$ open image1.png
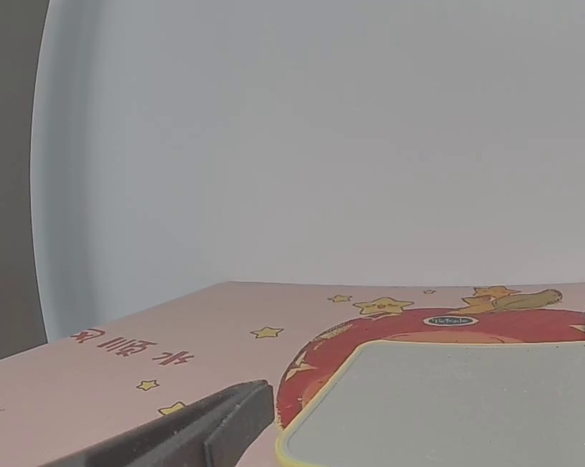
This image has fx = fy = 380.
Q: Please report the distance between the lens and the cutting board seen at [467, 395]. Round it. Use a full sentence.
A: The distance from the camera to the cutting board seen at [467, 395] is 25 cm.
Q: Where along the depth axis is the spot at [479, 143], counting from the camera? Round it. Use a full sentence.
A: The distance from the camera to the spot at [479, 143] is 53 cm.
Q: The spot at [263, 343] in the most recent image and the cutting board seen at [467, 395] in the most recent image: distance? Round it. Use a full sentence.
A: Taking depth into account, the spot at [263, 343] in the most recent image and the cutting board seen at [467, 395] in the most recent image are 23 cm apart.
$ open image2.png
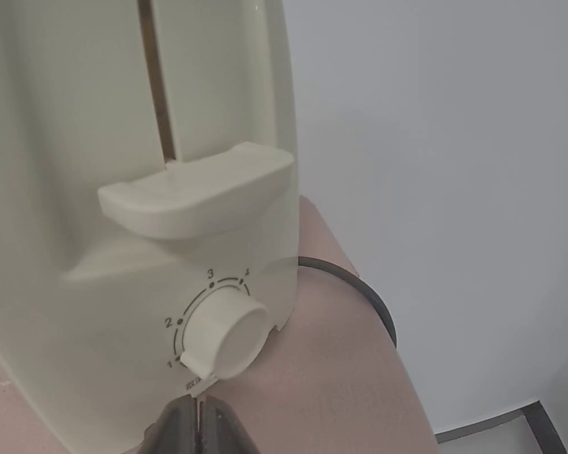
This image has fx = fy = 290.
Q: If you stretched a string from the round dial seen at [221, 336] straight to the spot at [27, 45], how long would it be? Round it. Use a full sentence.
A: The distance of the round dial seen at [221, 336] from the spot at [27, 45] is about 8 cm.
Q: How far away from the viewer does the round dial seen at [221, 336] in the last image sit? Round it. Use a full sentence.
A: The round dial seen at [221, 336] in the last image appears at a camera distance of 8 cm.
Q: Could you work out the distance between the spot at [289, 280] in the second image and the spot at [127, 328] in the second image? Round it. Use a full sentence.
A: The Euclidean distance from the spot at [289, 280] in the second image to the spot at [127, 328] in the second image measures 8 cm.
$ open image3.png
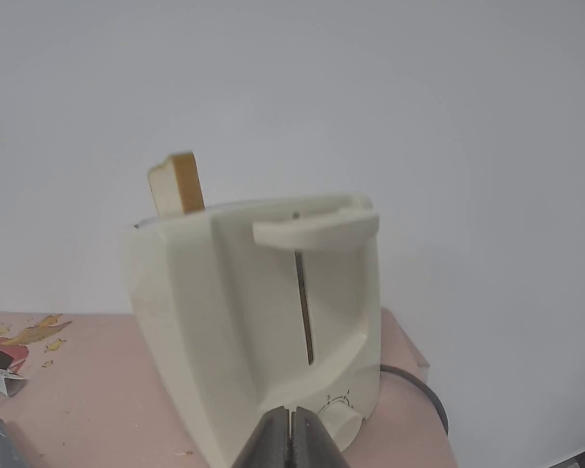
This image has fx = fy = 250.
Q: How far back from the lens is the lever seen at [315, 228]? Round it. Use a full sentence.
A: The range from the camera to the lever seen at [315, 228] is 8 cm.
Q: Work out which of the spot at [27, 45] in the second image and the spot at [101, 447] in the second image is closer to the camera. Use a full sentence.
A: Of the spot at [101, 447] in the second image and the spot at [27, 45] in the second image, the one nearer the lens is the spot at [27, 45] in the second image.
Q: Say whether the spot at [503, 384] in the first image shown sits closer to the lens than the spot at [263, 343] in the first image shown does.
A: Yep.
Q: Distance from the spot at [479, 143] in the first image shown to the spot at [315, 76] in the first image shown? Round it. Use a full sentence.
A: The direct distance between the spot at [315, 76] in the first image shown and the spot at [479, 143] in the first image shown works out to 31 cm.
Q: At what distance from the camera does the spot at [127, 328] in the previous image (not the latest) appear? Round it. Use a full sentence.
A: Looking through the camera, the spot at [127, 328] in the previous image (not the latest) is about 6 cm away.
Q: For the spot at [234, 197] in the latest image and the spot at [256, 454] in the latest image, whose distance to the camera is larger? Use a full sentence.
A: Out of the spot at [234, 197] in the latest image and the spot at [256, 454] in the latest image, the one further from the camera is the spot at [234, 197] in the latest image.
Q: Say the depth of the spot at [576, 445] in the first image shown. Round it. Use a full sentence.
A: Seen from the camera, the spot at [576, 445] in the first image shown lies at a depth of 16 cm.
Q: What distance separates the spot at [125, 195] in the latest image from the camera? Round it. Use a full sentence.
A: The distance from the camera to the spot at [125, 195] in the latest image is 34 cm.
